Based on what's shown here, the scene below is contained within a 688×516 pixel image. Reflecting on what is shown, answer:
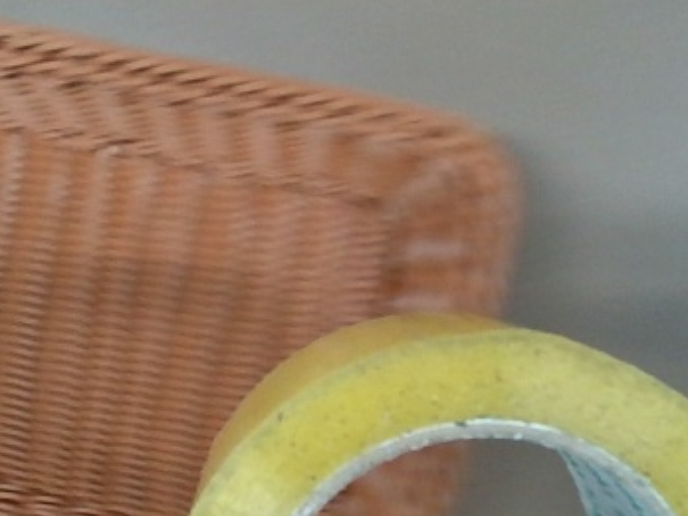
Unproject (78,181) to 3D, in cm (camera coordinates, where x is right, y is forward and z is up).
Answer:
(-12.0, 34.0, 3.4)

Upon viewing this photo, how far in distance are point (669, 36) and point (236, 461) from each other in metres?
0.280

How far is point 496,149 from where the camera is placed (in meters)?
0.275

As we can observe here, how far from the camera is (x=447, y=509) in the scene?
11.33 inches

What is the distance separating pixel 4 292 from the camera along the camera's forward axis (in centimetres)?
34.6

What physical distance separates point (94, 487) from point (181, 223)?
135 mm

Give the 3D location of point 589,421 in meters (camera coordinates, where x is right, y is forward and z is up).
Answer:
(0.039, 0.127, -0.027)

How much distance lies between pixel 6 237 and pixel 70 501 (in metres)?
0.130

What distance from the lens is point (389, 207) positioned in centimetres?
33.4

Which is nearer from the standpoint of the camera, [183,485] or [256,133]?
[256,133]

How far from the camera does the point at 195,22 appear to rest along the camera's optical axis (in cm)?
33.6

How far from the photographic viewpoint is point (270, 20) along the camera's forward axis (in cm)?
33.4

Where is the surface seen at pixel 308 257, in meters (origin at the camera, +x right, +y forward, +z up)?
(-0.016, 0.339, 0.000)

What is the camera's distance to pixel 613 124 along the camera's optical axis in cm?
33.3

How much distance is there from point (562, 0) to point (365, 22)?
0.079 m

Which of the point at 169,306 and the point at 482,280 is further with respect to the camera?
the point at 169,306

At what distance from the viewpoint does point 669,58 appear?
1.081 ft

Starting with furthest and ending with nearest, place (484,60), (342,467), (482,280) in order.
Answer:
(484,60)
(482,280)
(342,467)

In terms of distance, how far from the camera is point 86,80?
0.284m

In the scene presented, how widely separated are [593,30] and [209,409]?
0.230 m

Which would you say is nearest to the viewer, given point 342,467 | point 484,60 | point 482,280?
point 342,467

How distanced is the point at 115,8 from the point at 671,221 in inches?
9.98

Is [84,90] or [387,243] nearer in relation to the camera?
[84,90]
